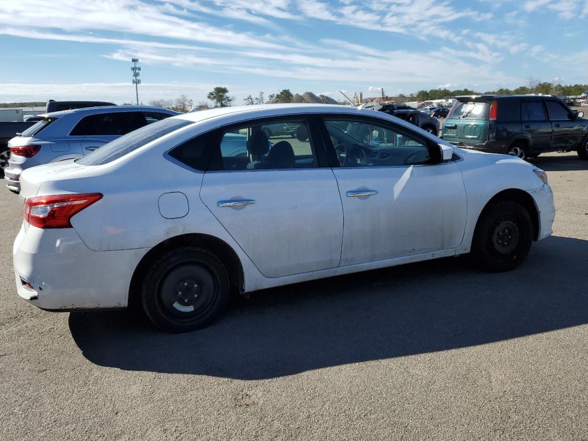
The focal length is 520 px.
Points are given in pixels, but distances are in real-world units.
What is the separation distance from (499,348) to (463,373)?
48 centimetres

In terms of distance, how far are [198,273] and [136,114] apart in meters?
6.54

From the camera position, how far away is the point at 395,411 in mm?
2891

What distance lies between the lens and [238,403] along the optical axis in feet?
9.89

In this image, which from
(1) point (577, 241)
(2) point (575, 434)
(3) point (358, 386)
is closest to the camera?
(2) point (575, 434)

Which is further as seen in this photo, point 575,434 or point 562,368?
point 562,368

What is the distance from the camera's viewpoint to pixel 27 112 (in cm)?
6527

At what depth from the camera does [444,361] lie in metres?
3.42

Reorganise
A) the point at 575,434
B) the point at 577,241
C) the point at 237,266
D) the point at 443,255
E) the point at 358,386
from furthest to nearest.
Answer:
the point at 577,241 → the point at 443,255 → the point at 237,266 → the point at 358,386 → the point at 575,434

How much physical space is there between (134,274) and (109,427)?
1.19 m

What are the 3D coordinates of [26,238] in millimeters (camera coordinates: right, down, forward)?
(-1856, 128, 3541)

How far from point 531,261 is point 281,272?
9.45 feet

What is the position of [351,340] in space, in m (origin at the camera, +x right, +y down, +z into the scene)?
(0.41, 0.86, 3.76)

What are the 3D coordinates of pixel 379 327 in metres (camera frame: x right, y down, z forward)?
(0.65, 0.81, 3.96)

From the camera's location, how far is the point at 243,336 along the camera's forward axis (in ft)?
12.6

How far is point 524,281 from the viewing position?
486cm

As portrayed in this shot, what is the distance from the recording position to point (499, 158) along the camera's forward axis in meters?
5.12

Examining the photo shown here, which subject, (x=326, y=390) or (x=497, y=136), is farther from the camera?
(x=497, y=136)

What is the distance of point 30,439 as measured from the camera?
2700 mm

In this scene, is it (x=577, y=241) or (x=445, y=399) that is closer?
(x=445, y=399)

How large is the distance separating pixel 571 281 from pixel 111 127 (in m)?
7.74

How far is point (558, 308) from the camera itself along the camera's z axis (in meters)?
4.23

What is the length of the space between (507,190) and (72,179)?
12.7 feet
